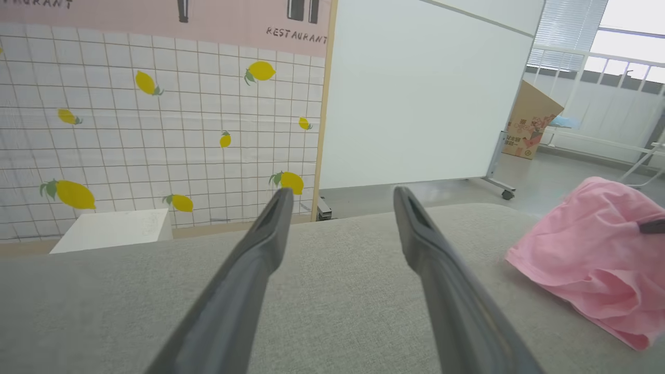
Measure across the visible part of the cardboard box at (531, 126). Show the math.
Physical span: about 55.2 cm
Opposite edges: (521, 157), (543, 93)
Apparent span = sqrt((543 - 521)^2 + (157 - 93)^2) = 68 px
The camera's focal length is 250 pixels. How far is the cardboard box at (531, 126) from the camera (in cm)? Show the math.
Depth = focal length * physical span / apparent span = 250 * 55.2 / 68 = 202.9 cm
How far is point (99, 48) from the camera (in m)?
0.55
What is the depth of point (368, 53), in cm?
90.9
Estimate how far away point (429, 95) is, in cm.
108.3
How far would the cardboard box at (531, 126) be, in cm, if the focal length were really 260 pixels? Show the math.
Depth = focal length * physical span / apparent span = 260 * 55.2 / 68 = 211.1 cm
